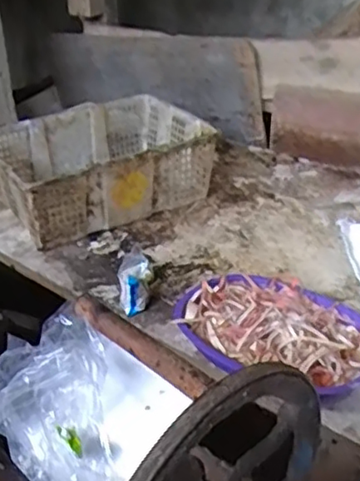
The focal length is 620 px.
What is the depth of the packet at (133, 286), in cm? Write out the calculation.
Opposite edges: (141, 251), (126, 316)
True size ≈ 11.9 cm
Size in the image = √((141 − 126)² + (316 − 251)²) = 67 px
Distance = focal length × true size ÷ size in the image = 620 × 11.9 ÷ 67 = 110.1 cm
